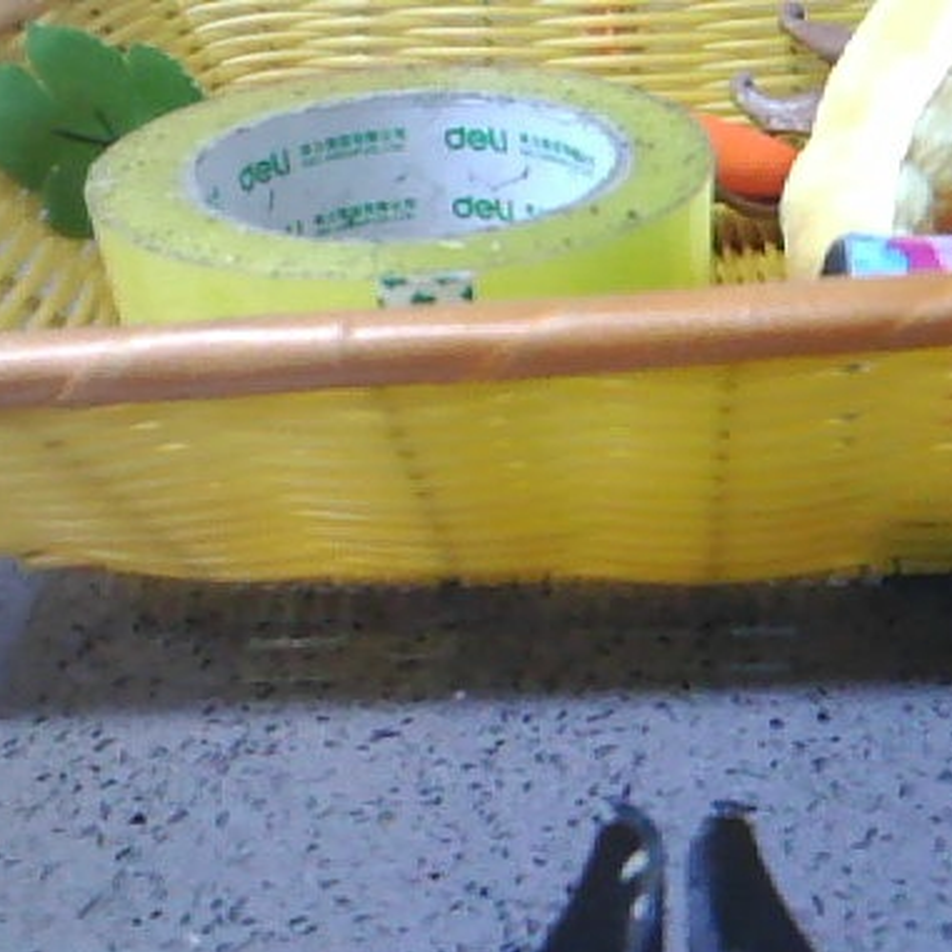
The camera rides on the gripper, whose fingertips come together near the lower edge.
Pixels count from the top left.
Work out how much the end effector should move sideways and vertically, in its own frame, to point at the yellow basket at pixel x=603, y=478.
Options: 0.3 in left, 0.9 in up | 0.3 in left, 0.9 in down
0.3 in left, 0.9 in up
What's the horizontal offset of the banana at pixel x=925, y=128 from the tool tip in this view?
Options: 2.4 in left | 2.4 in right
2.4 in right
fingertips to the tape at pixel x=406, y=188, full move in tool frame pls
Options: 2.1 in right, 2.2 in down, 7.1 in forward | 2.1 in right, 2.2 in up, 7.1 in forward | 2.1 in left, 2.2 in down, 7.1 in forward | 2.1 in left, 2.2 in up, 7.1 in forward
2.1 in left, 2.2 in up, 7.1 in forward
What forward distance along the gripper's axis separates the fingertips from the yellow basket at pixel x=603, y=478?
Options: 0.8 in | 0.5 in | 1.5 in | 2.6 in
2.6 in
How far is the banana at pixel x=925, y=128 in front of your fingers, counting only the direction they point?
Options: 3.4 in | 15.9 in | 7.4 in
7.4 in
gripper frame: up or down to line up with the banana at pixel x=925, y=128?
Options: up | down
up
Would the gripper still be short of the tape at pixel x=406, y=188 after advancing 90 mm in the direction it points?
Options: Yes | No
Yes
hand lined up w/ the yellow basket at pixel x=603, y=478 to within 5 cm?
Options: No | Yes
Yes
